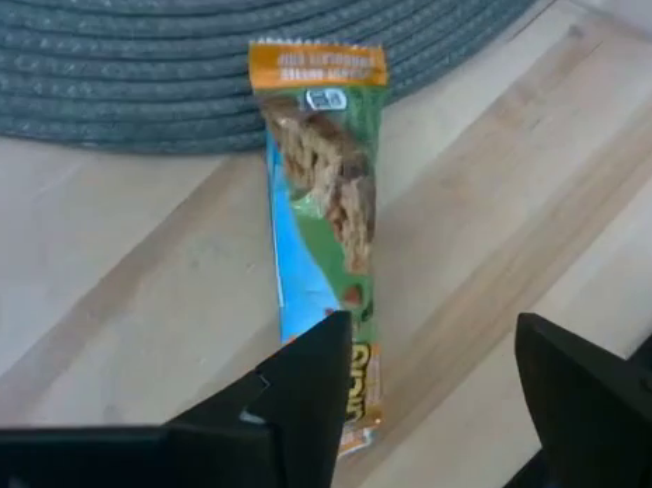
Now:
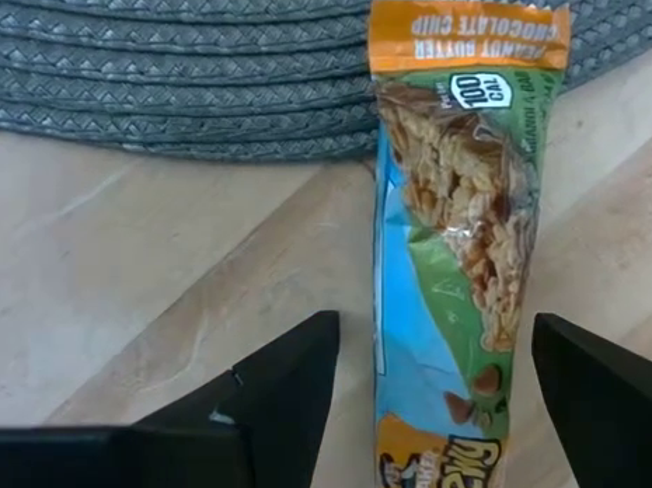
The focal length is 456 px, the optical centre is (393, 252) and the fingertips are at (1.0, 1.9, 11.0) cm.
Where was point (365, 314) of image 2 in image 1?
[268, 262]
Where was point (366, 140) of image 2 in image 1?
[258, 137]
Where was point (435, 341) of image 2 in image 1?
[314, 271]
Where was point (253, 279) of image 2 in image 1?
[182, 242]
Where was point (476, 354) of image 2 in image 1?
[341, 277]
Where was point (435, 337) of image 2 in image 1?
[313, 268]
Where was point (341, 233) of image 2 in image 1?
[246, 205]
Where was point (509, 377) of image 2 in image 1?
[370, 294]
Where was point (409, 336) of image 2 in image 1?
[297, 272]
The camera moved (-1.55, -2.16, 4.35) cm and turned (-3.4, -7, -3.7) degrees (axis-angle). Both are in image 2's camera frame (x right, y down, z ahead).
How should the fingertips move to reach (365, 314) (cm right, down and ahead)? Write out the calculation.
Same point in image 1: (268, 262)
Lens distortion: small
Corrected for the turn = (268, 262) rotated by (3.4, 7, 3.7) degrees = (327, 229)
Parallax in y = 229 - 314 = -85 px
Pixels from centre = 229 - 252 = -23 px
Depth = (focal length * move down - pixels from centre * move ahead) / parallax = (456 * (-2.16) - (-23) * 4.35) / (-85) = (-984.96 - (-100.05)) / (-85) = -884.91 / (-85) = 10.4 cm
Right of the camera = (x - centre x) * depth / focal length = (365 - 393) * 10.4 / 456 = -0.6 cm
Down from the camera = (y - centre y) * depth / focal length = (314 - 252) * 10.4 / 456 = 1.4 cm
From the fingertips = (right, down, depth) - fingertips = (-0.6, 1.4, 10.4) - (1.0, 1.9, 11.0) = (-1.6, -0.5, -0.6) cm
Between the fingers? yes
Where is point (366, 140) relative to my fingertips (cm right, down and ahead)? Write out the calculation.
Same point in image 1: (258, 137)
Lens distortion: small
Corrected for the turn = (258, 137) rotated by (3.4, 7, 3.7) degrees = (323, 105)
Parallax in x = 323 - 366 = -43 px
Pixels from centre = 323 - 393 = -70 px
Depth = (focal length * move right - pixels from centre * move ahead) / parallax = (456 * (-1.55) - (-70) * 4.35) / (-43) = (-706.8 - (-304.5)) / (-43) = -402.3 / (-43) = 9.4 cm
Right of the camera = (x - centre x) * depth / focal length = (366 - 393) * 9.4 / 456 = -0.6 cm
Down from the camera = (y - centre y) * depth / focal length = (140 - 252) * 9.4 / 456 = -2.3 cm
From the fingertips = (right, down, depth) - fingertips = (-0.6, -2.3, 9.4) - (1.0, 1.9, 11.0) = (-1.6, -4.2, -1.6) cm
Between the fingers? no
